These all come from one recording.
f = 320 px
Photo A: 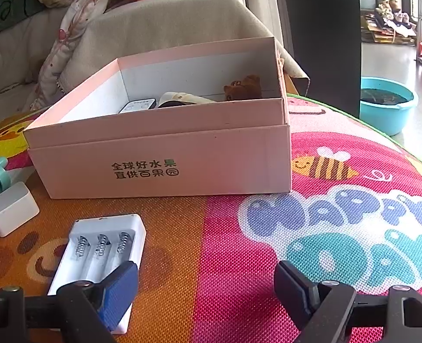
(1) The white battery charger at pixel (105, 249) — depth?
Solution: 186 mm
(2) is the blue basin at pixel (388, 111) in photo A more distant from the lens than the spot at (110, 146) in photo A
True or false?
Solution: True
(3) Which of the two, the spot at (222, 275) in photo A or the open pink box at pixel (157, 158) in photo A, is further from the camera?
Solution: The open pink box at pixel (157, 158) in photo A
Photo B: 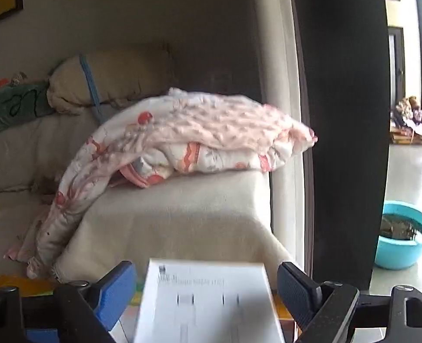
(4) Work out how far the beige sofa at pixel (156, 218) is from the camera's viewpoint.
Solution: 415 mm
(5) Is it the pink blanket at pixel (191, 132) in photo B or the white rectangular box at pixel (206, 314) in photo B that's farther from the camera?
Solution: The pink blanket
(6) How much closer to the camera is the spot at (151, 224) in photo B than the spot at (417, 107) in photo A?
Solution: 1066 mm
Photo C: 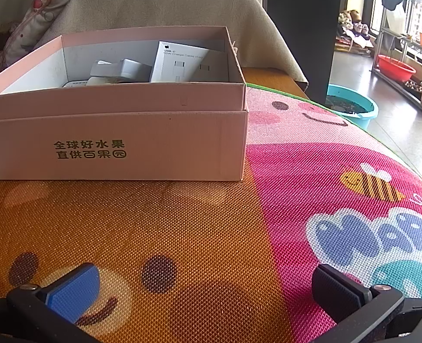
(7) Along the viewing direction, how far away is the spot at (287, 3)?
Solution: 857 mm
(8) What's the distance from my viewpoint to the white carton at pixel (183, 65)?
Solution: 279 mm
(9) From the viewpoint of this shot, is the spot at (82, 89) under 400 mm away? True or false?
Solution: True
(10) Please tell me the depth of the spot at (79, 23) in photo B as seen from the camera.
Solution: 1161 mm
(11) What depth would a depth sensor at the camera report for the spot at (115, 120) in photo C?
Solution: 187 mm
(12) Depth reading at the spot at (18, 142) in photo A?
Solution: 396 mm
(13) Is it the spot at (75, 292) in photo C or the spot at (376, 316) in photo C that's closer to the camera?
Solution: The spot at (376, 316) in photo C
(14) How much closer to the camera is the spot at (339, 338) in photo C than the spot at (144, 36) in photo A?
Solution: 411 mm
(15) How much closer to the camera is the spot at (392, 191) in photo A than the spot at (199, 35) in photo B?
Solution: 889 mm
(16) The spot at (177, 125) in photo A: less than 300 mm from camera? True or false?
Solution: True
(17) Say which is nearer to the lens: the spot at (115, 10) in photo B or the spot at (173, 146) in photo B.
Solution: The spot at (173, 146) in photo B
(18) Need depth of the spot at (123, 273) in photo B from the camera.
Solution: 116 mm
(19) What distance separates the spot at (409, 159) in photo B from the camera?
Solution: 2347 mm
